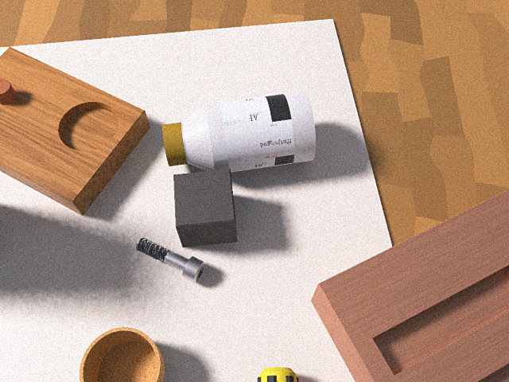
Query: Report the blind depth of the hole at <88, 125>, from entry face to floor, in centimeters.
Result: about 0.8 cm
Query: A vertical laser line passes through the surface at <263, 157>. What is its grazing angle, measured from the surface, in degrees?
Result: about 14°
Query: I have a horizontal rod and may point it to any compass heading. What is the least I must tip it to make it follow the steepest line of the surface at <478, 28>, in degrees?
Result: about 0°
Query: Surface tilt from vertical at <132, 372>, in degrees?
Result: about 90°
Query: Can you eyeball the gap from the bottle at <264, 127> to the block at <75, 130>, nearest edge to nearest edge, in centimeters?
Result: about 2.3 cm
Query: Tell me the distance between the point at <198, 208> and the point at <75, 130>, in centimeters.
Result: about 12.5 cm
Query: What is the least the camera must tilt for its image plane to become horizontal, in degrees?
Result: about 27°
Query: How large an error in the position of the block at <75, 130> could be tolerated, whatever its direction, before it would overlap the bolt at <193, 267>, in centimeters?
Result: about 5.0 cm
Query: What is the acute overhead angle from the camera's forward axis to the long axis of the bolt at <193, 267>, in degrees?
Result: about 65°
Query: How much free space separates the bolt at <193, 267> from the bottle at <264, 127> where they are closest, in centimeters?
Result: about 5.3 cm
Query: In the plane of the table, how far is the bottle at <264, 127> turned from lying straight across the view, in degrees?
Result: about 10°
